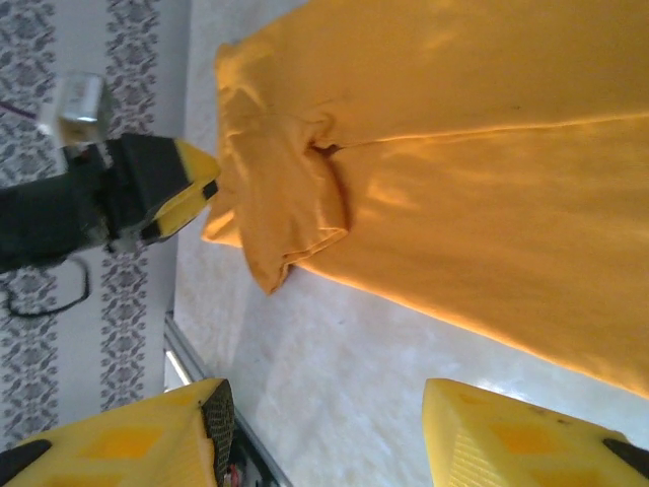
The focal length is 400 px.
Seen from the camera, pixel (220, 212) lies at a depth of 44.5 cm.
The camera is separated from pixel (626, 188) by 15.1 cm.
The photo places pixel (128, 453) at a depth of 6.2 cm.
